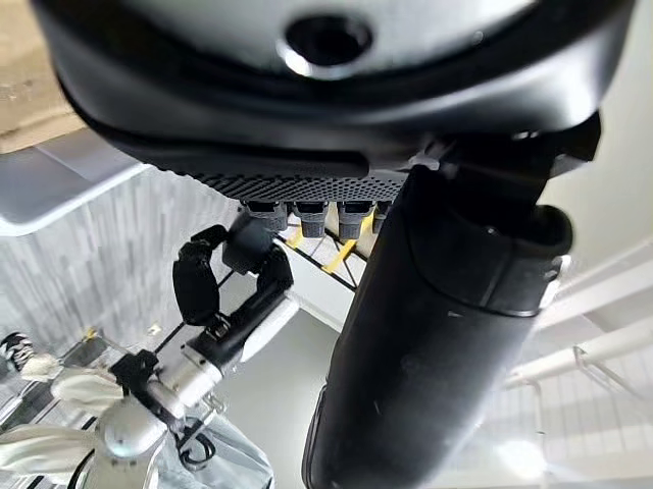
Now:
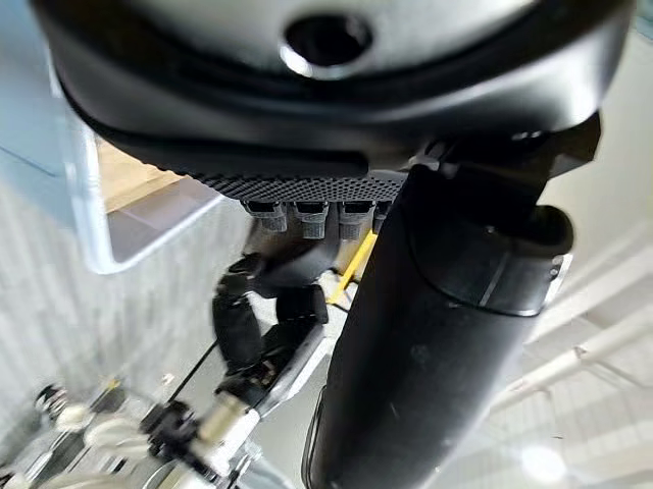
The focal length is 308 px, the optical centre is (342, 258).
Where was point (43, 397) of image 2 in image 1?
[5, 345]
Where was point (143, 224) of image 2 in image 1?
[71, 171]
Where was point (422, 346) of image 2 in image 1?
on the gripper
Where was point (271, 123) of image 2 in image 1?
on the gripper
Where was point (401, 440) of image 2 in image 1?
on the gripper
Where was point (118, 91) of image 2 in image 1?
on the gripper
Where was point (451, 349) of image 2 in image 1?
on the gripper
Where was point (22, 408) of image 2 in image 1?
out of view
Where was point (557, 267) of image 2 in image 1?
on the gripper
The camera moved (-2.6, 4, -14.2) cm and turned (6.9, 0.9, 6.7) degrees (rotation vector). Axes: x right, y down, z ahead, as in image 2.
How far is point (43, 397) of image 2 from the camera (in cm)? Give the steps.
In image 1: (5, 345)
Lens distortion: too large to triangulate
Depth ≈ 104.0 cm
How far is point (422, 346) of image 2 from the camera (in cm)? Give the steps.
In image 1: it moves with the camera, so can't triangulate
Depth ≈ 7.5 cm
